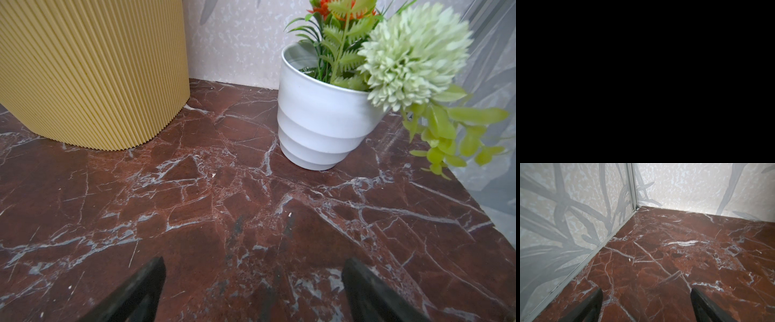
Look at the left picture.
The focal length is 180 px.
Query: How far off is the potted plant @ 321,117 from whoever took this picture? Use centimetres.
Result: Approximately 17.4 centimetres.
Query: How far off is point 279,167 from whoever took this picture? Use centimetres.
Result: Approximately 24.4 centimetres.
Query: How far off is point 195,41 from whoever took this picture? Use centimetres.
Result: Approximately 38.2 centimetres.
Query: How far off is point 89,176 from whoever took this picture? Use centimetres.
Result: Approximately 21.3 centimetres.
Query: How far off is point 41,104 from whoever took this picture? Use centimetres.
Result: Approximately 19.2 centimetres.
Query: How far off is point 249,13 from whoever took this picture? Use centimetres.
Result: Approximately 34.3 centimetres.
